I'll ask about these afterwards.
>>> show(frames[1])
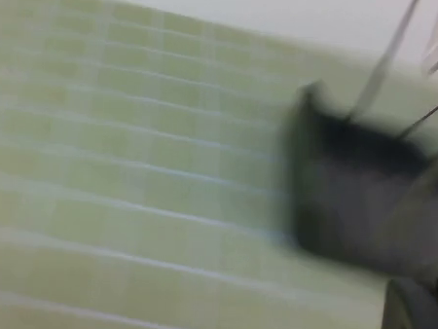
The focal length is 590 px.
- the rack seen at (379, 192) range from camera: 43.7 cm
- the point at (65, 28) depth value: 52.2 cm
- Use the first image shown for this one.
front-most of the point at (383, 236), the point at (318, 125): The point at (383, 236)
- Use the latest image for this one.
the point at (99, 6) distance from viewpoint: 56.6 cm
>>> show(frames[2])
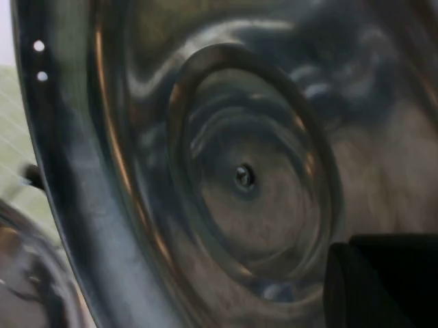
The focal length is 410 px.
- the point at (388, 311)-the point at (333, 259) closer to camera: The point at (388, 311)
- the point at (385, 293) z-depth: 8.4 cm
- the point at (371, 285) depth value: 8.7 cm
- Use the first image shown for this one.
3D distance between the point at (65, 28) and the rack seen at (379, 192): 30.4 cm
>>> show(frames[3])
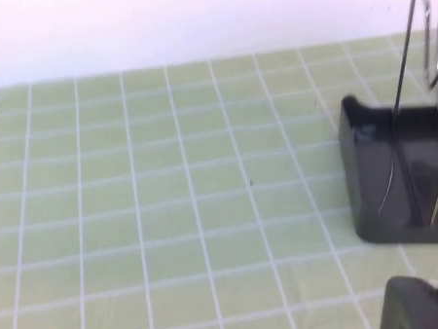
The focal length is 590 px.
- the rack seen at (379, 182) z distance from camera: 50.9 cm
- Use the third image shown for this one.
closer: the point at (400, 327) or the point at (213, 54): The point at (400, 327)
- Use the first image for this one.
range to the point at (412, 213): 42.4 cm
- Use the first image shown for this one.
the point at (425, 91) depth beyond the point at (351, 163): 11.9 cm
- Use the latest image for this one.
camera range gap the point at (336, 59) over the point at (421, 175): 12.6 cm
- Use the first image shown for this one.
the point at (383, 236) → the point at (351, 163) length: 7.6 cm
